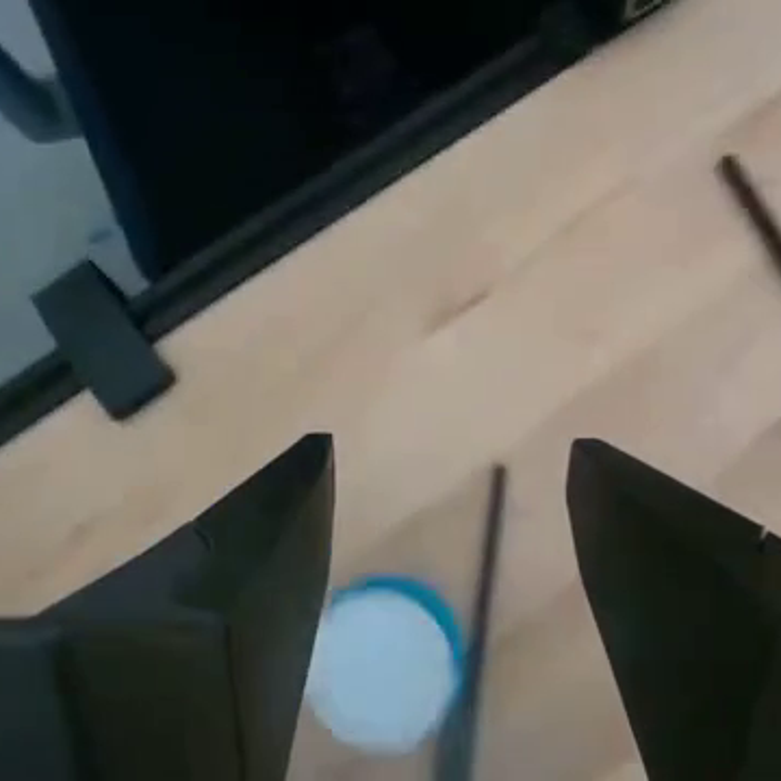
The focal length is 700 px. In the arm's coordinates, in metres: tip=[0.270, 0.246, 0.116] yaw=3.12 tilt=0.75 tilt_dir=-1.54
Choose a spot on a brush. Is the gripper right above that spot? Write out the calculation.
Brush: at (484, 586)
Spot straight below the gripper: (449, 598)
Offset right in the picture ≈ 0.012 m
Offset up in the picture ≈ 0.004 m
Picture right, in the arm's axes = (cos(yaw), sin(yaw)) = (cos(3.12), sin(3.12)) = (-1.000, 0.022)
Picture up, in the arm's axes = (-sin(yaw), cos(yaw)) = (-0.022, -1.000)
Move = offset right × picture right + offset up × picture up = 0.012 × (-1.000, 0.022) + 0.004 × (-0.022, -1.000) = (-0.012, -0.004) m
Goal = tip + move = (0.270, 0.246) + (-0.012, -0.004) = (0.258, 0.242) m
Distance to move = √((-0.012)² + (-0.004)²) = 0.013 m
Lined up (within 0.02 m)? 0.013 < 0.02, so yes
